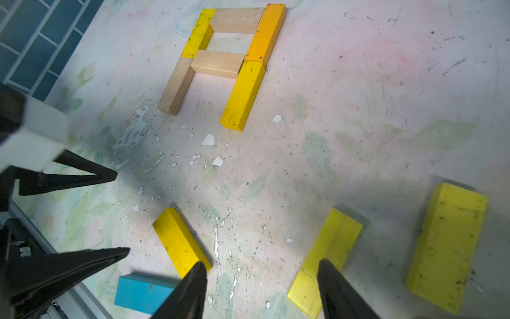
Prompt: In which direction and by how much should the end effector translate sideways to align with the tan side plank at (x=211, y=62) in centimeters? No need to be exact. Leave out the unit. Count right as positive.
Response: -7

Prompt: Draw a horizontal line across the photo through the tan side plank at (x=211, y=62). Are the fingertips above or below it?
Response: below

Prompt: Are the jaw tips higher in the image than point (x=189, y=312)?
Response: yes

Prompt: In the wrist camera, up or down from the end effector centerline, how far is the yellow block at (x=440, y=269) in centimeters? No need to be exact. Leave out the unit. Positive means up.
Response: -4

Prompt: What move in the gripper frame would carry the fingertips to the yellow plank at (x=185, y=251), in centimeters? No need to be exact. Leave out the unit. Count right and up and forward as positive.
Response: (-9, -9, 8)

